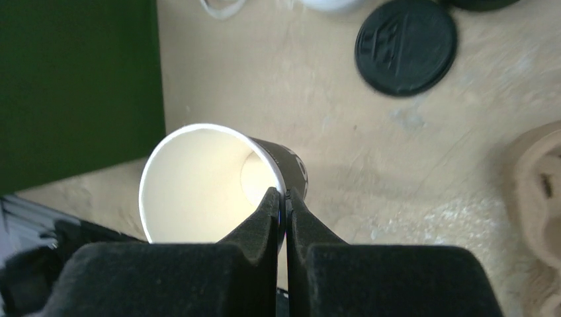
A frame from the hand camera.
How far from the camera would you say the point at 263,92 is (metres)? 0.335 metres
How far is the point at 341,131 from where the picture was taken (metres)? 0.311 metres
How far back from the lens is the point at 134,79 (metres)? 0.361 metres
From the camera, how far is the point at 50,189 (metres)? 0.562 metres
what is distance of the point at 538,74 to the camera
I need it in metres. 0.236 metres
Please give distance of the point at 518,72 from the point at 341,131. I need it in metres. 0.160 metres
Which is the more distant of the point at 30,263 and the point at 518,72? The point at 30,263
